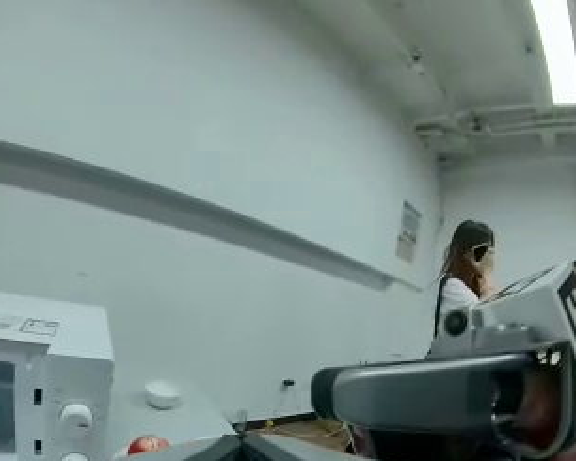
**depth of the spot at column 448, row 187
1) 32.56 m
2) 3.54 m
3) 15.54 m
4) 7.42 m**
2

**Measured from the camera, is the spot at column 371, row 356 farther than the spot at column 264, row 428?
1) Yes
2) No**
1

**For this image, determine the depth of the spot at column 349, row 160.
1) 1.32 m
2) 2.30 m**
2

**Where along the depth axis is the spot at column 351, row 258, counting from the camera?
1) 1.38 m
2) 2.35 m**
2

